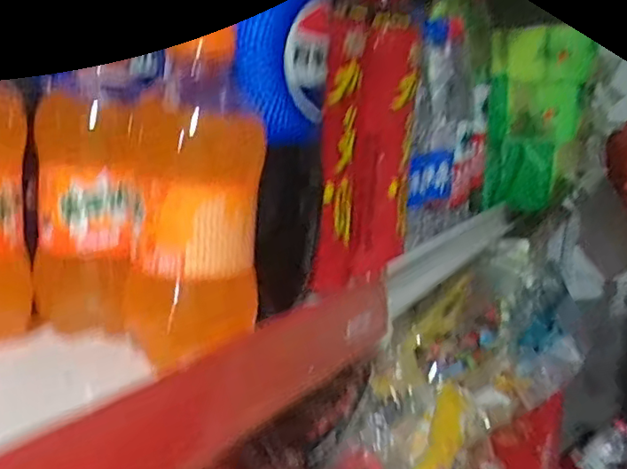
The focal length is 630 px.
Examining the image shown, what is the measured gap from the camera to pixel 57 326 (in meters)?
0.316

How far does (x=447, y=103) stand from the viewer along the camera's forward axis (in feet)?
1.845

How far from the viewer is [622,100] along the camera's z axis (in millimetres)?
1207

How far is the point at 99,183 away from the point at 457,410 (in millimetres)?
580

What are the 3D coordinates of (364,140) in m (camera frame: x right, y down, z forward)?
(0.037, -0.067, 0.454)

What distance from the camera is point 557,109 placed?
100.7 cm

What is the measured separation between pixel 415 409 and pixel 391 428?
5.0 centimetres

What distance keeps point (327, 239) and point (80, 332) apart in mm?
171

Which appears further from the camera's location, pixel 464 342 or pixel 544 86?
pixel 544 86

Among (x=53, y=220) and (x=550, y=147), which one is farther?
(x=550, y=147)

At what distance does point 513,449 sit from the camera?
1066 mm

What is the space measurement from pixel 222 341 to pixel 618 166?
1103 millimetres

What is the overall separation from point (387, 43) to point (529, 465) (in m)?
0.896

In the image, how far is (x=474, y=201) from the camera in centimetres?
74.5

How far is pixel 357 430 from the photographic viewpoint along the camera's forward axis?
596mm

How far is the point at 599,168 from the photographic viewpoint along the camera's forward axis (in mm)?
1253

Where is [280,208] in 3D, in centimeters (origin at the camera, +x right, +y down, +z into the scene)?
(-1.8, -1.4, 35.6)

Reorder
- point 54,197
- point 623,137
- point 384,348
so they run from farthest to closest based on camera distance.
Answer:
1. point 623,137
2. point 384,348
3. point 54,197

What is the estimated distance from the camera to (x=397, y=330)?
671 mm

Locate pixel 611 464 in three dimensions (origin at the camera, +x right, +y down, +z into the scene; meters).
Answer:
(0.604, 0.466, 1.278)

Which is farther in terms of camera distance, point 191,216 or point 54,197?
point 54,197

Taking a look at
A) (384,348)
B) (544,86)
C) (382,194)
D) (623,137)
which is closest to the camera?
(382,194)

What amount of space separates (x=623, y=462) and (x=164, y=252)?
126.5 centimetres
